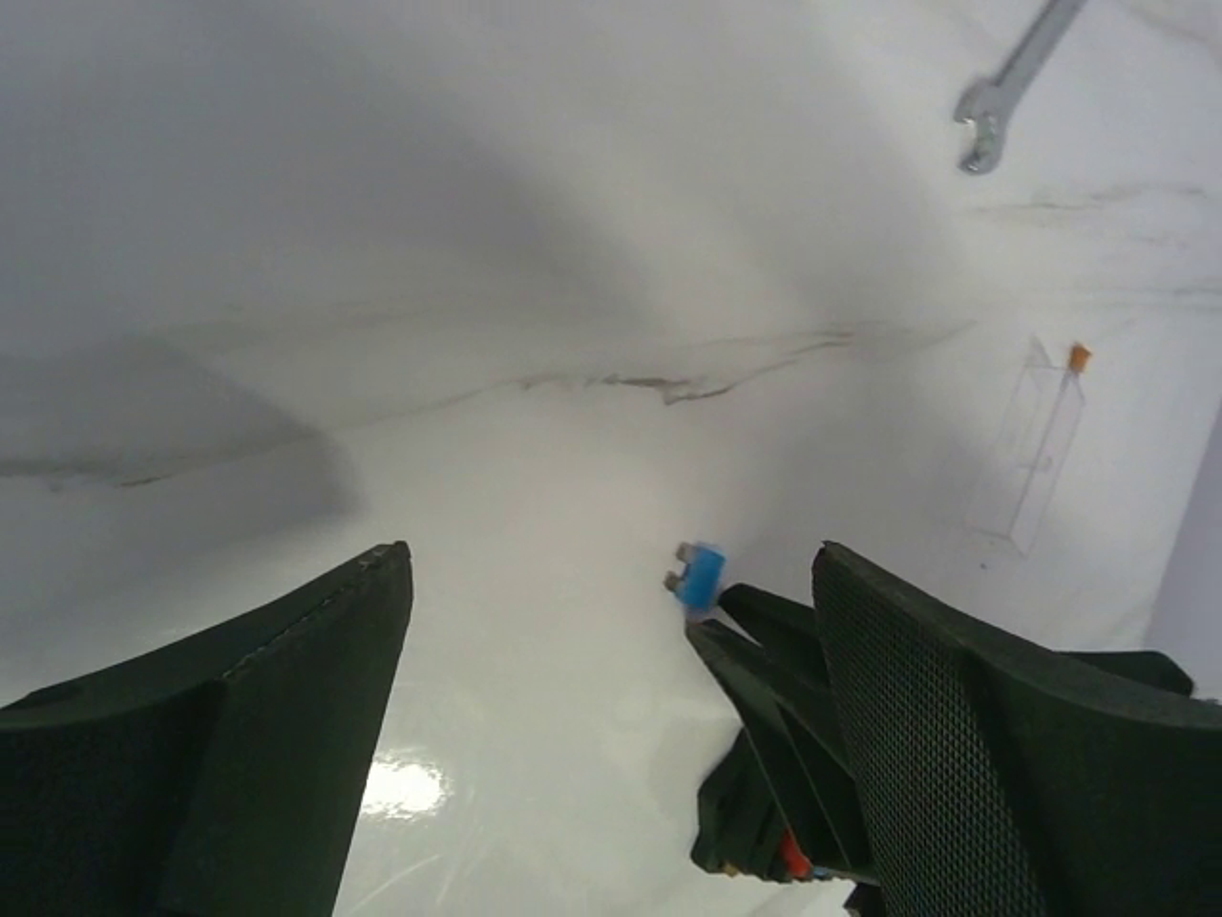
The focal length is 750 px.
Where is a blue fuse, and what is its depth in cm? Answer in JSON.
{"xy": [694, 587], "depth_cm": 23.8}
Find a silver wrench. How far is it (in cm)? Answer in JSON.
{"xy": [990, 100], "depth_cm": 29.6}
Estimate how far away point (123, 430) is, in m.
0.130
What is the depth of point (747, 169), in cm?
21.8
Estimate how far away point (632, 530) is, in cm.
21.7
